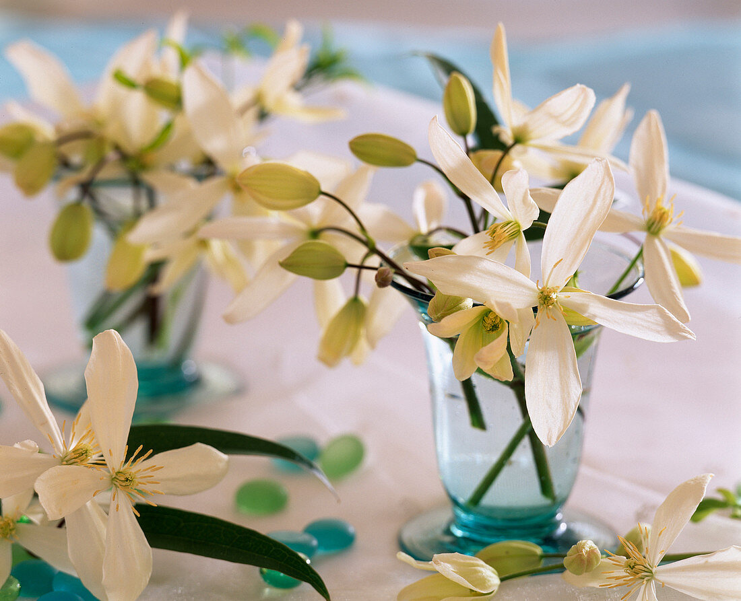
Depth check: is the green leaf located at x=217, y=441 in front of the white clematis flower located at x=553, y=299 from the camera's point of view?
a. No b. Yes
a

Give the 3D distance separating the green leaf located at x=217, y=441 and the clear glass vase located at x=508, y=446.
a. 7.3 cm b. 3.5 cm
a

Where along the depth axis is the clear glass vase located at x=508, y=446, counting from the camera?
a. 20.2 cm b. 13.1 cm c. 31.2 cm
c

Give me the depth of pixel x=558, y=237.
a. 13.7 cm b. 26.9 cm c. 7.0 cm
b

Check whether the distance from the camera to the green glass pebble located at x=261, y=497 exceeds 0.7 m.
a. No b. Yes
a

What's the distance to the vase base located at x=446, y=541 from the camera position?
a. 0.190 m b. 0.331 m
b

